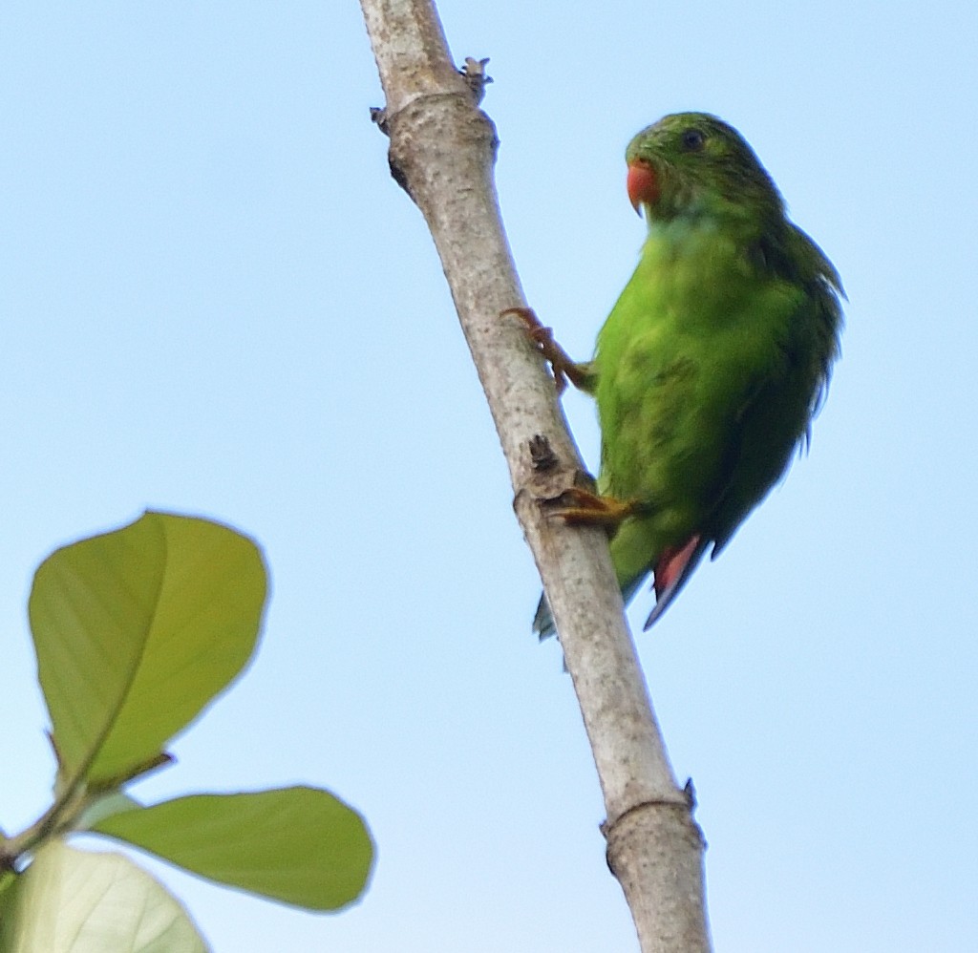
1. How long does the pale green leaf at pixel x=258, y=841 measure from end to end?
My estimate is 0.067m.
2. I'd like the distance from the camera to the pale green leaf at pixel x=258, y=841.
It's 0.508m away.
